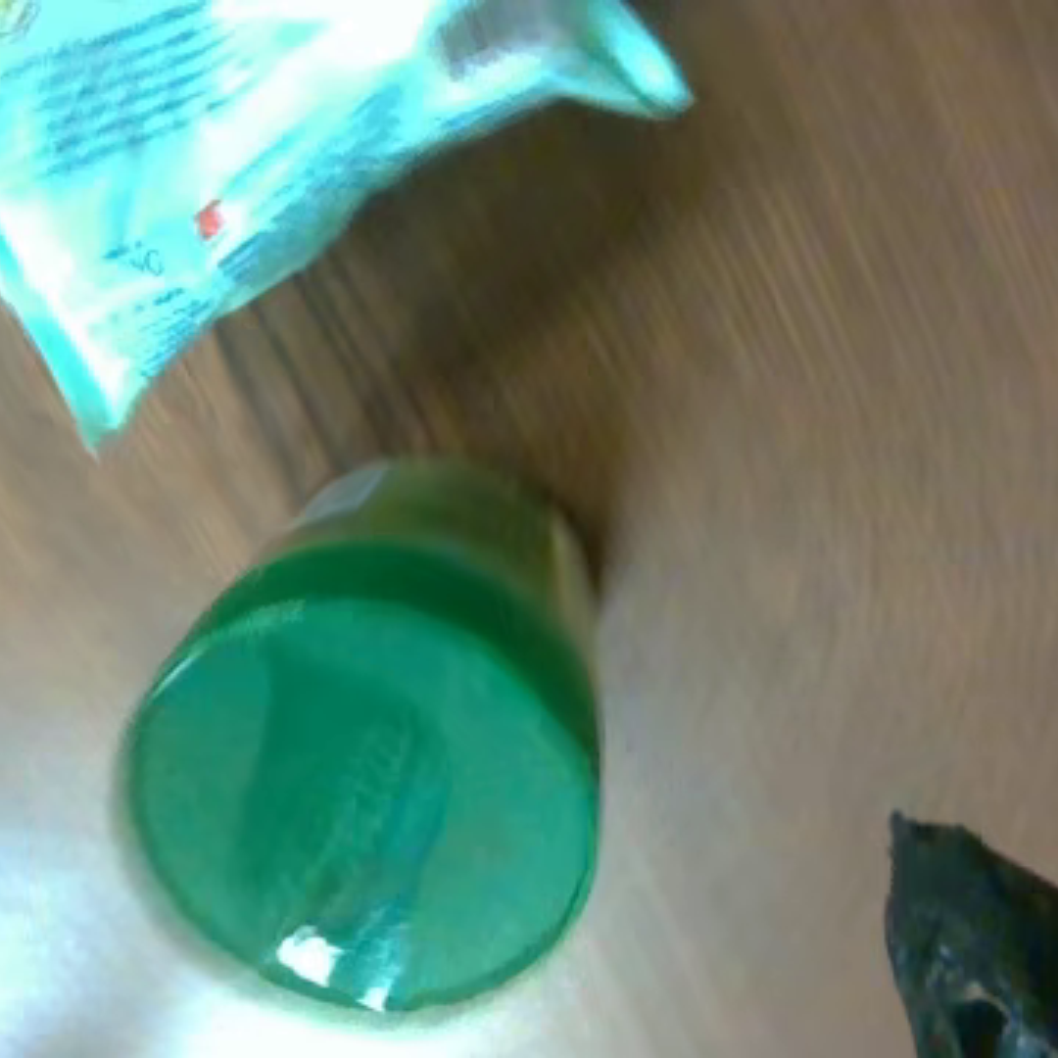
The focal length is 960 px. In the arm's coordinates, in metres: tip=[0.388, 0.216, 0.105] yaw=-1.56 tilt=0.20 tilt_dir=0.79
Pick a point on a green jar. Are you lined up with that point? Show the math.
Green jar: at (362, 765)
Going straight down, the gripper lands at: (423, 731)
Offset right in the picture ≈ -0.008 m
Offset up in the picture ≈ -0.006 m
Picture right, in the arm's axes = (cos(yaw), sin(yaw)) = (cos(-1.56), sin(-1.56)) = (0.011, -1.000)
Picture up, in the arm's axes = (-sin(yaw), cos(yaw)) = (1.000, 0.011)
Move = offset right × picture right + offset up × picture up = -0.008 × (0.011, -1.000) + (-0.006) × (1.000, 0.011) = (-0.006, 0.008) m
New position = tip + move = (0.388, 0.216) + (-0.006, 0.008) = (0.382, 0.224) m
Distance to move = √((-0.006)² + 0.008²) = 0.010 m
Lined up (within 0.02 m)? 0.010 < 0.02, so yes
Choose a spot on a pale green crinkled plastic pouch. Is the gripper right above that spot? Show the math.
Pale green crinkled plastic pouch: at (160, 136)
Going straight down, the gripper lands at: (423, 731)
Offset right in the picture ≈ -0.047 m
Offset up in the picture ≈ 0.077 m
Picture right, in the arm's axes = (cos(yaw), sin(yaw)) = (cos(-1.56), sin(-1.56)) = (0.011, -1.000)
Picture up, in the arm's axes = (-sin(yaw), cos(yaw)) = (1.000, 0.011)
Move = offset right × picture right + offset up × picture up = -0.047 × (0.011, -1.000) + 0.077 × (1.000, 0.011) = (0.076, 0.048) m
New position = tip + move = (0.388, 0.216) + (0.076, 0.048) = (0.464, 0.264) m
Distance to move = √(0.076² + 0.048²) = 0.090 m
Lined up (within 0.02 m)? 0.090 ≥ 0.02, so no
